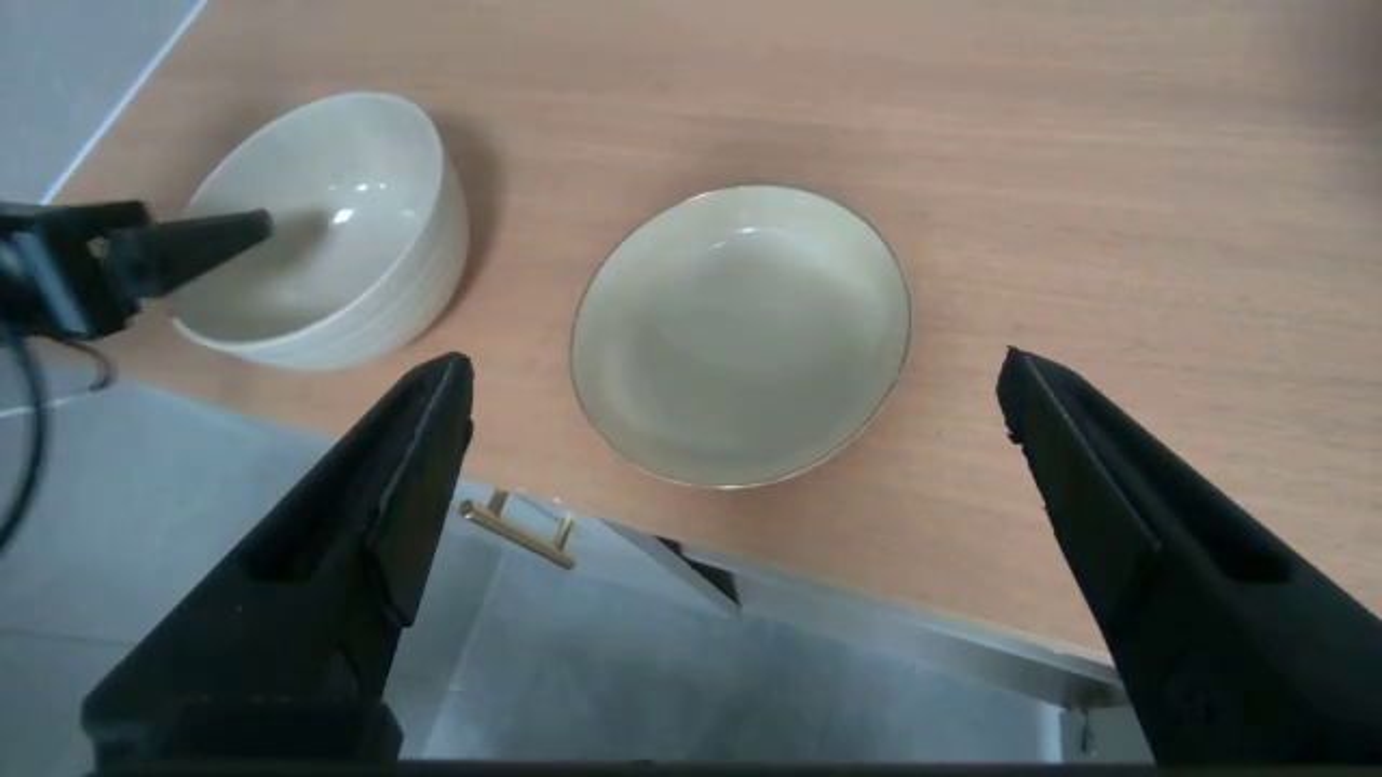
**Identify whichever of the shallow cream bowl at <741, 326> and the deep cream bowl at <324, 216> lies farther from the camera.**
the deep cream bowl

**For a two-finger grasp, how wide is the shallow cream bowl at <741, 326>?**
14.3 cm

